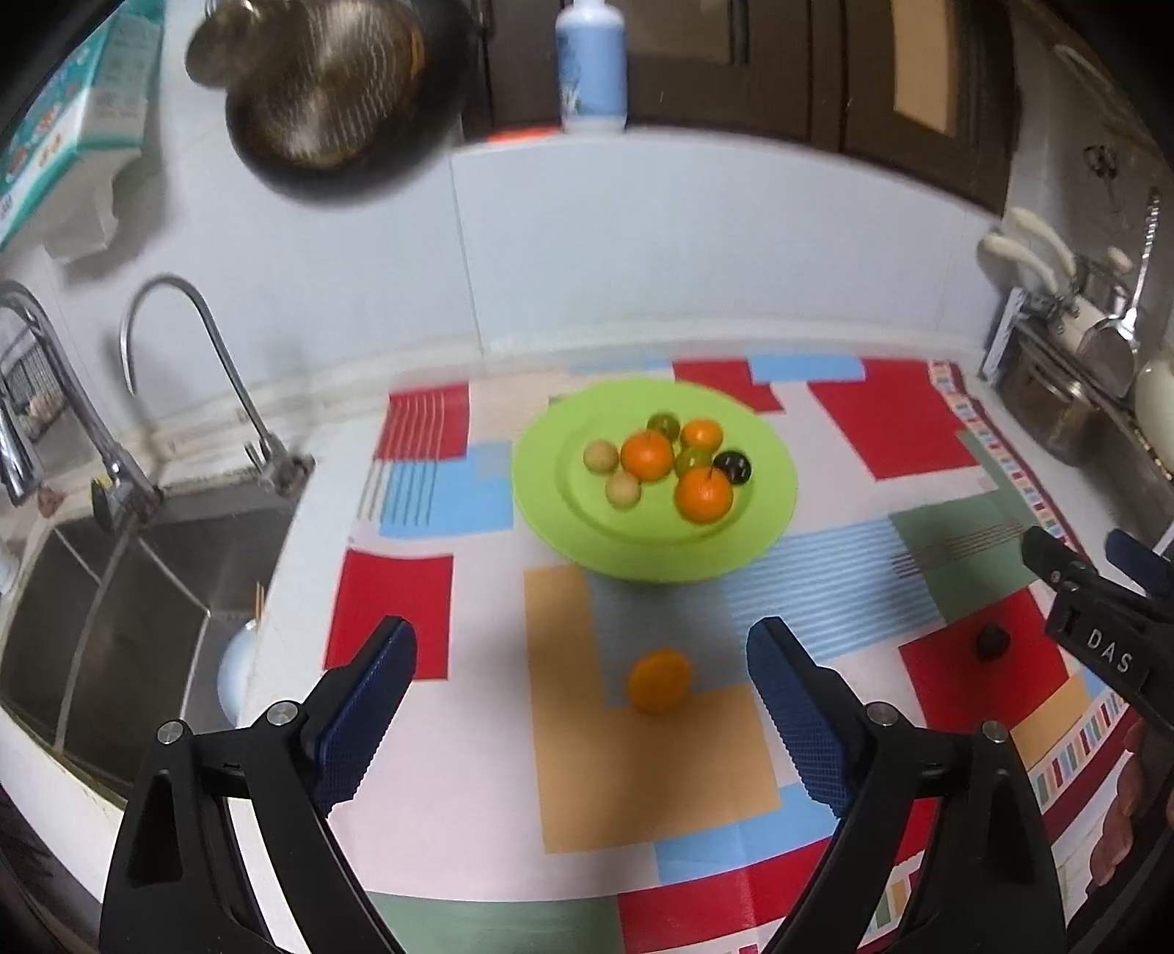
**Comparing the loose orange at <659, 681> with the green plate at <764, 507>, is it an error to call the loose orange at <659, 681> the larger one?**
Yes.

**If you covered the right half of this photo with your hand, would most of the curved tap still be visible?**
Yes.

**If the green plate at <764, 507> and the loose orange at <659, 681> were moved into a crowded drawer, which would need the larger clear patch, the green plate at <764, 507> or the loose orange at <659, 681>?**
The green plate.

**To crop this photo so the loose orange at <659, 681> is cut out but the curved tap stays in, which side should be trimmed: left or right?**
Right.

